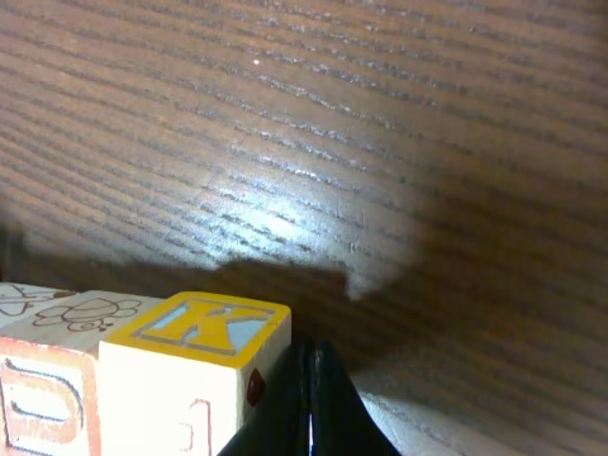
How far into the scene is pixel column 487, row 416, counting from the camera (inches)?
3.5

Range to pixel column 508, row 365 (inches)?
3.4

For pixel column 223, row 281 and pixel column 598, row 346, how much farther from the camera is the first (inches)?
0.8

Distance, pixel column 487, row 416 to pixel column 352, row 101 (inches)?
2.9

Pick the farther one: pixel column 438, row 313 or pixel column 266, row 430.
pixel column 438, row 313

